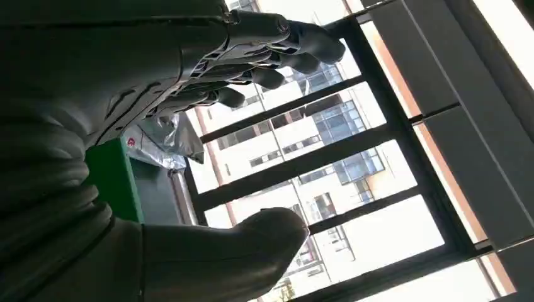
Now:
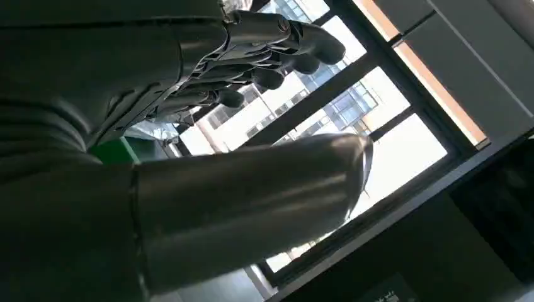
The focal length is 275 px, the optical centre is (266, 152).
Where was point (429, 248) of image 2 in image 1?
out of view
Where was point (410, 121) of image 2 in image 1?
[414, 201]
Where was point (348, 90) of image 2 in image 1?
[360, 152]
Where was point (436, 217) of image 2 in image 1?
out of view
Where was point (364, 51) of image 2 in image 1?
[384, 121]
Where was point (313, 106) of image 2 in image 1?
[322, 159]
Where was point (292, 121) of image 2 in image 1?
[298, 168]
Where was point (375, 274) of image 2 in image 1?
out of view
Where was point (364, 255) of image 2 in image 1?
out of view
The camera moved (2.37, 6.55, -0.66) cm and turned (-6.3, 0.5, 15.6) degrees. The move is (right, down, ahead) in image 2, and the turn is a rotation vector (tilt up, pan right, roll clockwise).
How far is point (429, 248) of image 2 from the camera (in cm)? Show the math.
Match in image 1: out of view, so can't triangulate
Estimated depth ~ 31.9 cm
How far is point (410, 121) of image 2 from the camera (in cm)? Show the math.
Match in image 1: (414, 201)
Lens distortion: small
With the camera's turn undone = (414, 201) rotated by (6.3, -0.5, -15.6) degrees = (414, 130)
Disparity in y = 130 - 121 = 9 px, too small to triangulate
Estimated depth ~ 201.0 cm
